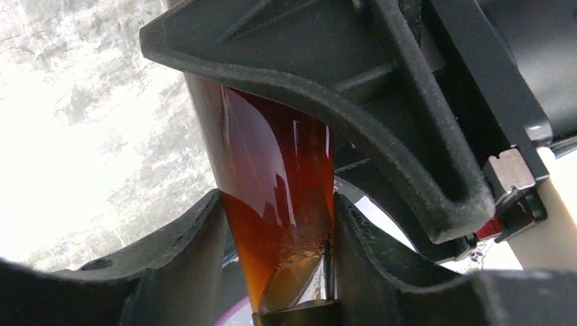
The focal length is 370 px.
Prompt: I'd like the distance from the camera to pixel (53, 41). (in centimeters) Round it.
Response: 21 cm

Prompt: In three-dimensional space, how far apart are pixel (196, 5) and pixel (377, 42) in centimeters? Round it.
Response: 6 cm

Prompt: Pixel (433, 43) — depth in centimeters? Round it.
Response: 9 cm

